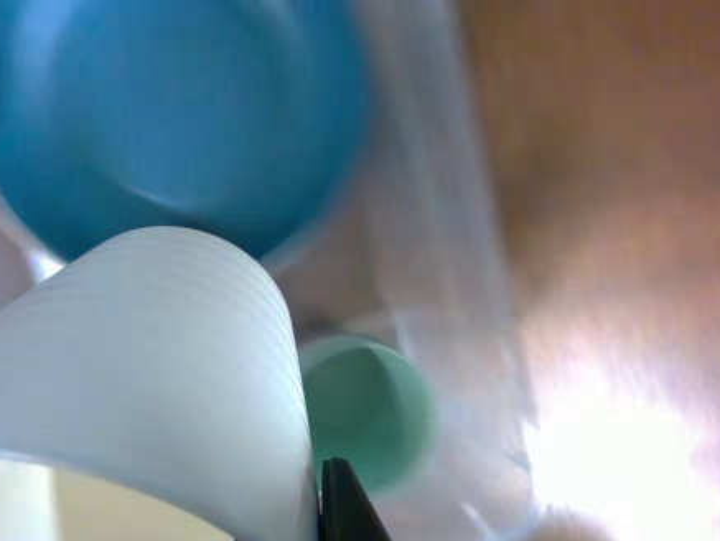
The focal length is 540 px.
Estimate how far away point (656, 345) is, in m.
0.394
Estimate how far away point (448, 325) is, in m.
0.372
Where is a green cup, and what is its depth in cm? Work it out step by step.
Pixel: (369, 401)
Edges: (359, 336), (381, 490)
Size in the image = √((381 - 359)² + (490 - 336)²) = 156 px
Actual size ≈ 9.7 cm
Depth = focal length · actual size / size in the image = 540 · 9.7 / 156 = 33.6 cm
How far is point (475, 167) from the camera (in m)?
0.366
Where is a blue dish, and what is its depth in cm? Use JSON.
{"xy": [163, 112], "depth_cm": 31.2}
